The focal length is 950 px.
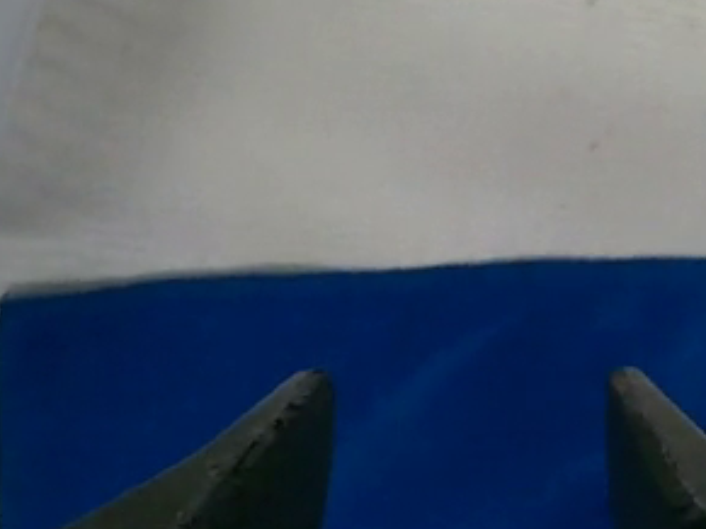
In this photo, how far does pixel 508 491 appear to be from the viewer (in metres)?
0.318

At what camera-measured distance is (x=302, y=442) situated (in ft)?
0.408

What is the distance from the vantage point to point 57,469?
1.013 feet

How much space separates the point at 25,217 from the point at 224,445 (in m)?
0.194

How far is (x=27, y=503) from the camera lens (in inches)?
12.24

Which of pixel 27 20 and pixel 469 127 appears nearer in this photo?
pixel 27 20

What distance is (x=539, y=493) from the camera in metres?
0.319

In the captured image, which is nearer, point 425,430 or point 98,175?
point 98,175

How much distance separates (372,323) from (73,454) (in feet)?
0.321

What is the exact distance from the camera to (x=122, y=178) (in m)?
0.288

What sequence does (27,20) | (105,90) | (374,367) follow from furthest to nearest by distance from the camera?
(374,367) > (105,90) > (27,20)

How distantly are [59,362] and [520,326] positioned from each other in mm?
140

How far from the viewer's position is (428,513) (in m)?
0.319

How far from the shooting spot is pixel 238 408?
30.7 centimetres

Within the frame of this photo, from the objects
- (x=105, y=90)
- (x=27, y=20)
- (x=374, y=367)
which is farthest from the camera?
(x=374, y=367)

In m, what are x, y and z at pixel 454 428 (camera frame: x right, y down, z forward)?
(0.034, 0.054, 0.312)

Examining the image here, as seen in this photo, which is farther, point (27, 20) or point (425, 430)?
point (425, 430)

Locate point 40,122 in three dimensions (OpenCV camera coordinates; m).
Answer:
(-0.087, -0.040, 0.283)

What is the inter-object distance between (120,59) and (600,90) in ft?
0.465

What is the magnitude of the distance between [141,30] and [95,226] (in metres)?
0.059

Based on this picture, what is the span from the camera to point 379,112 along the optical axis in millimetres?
286

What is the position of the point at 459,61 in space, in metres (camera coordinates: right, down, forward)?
(0.032, -0.061, 0.283)

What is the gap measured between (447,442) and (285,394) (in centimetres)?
18.6
